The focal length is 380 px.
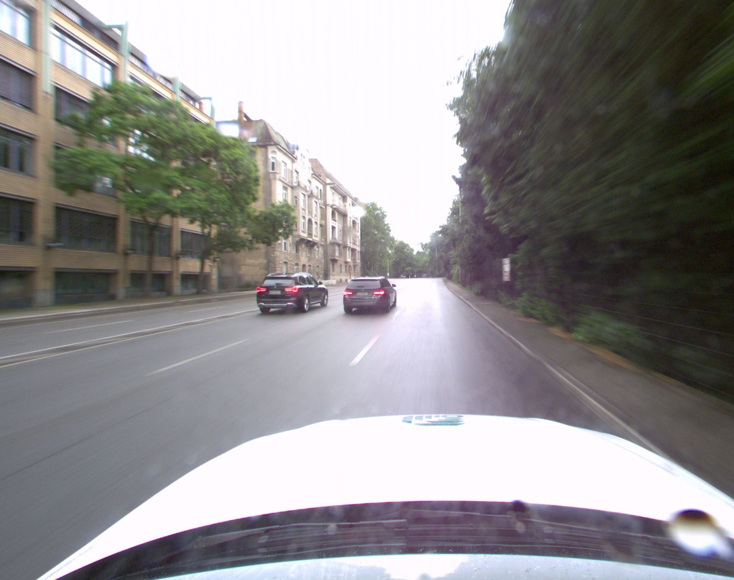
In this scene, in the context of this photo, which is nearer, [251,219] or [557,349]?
[557,349]

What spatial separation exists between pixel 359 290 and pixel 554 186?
30.2 ft

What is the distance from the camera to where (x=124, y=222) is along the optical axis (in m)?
33.6

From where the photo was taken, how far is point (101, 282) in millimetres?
33338

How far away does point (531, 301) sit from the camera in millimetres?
10718

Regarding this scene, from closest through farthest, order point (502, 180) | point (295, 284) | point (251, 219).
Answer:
1. point (502, 180)
2. point (295, 284)
3. point (251, 219)

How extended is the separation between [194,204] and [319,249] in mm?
40134

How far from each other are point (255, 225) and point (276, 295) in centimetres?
2565

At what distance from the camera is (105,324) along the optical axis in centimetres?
1449

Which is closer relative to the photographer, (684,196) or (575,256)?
(684,196)

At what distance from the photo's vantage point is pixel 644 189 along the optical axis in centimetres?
311

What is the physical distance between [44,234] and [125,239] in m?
6.20

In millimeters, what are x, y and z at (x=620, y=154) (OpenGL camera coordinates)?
(2661, 1397, -3497)

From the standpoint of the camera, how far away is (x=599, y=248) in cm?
516

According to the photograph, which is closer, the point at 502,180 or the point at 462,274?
the point at 502,180

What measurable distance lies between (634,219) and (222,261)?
52.1 meters

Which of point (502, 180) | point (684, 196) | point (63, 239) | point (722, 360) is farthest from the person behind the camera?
point (63, 239)

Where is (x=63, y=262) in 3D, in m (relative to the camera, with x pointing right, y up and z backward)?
(-19.97, 1.94, -29.16)

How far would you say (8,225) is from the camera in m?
26.3

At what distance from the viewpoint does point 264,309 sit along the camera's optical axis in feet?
49.7

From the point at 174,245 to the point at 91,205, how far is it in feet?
28.2

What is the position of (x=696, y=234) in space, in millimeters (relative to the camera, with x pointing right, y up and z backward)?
(3635, 597, -3586)

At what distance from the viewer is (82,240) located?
30.8 m
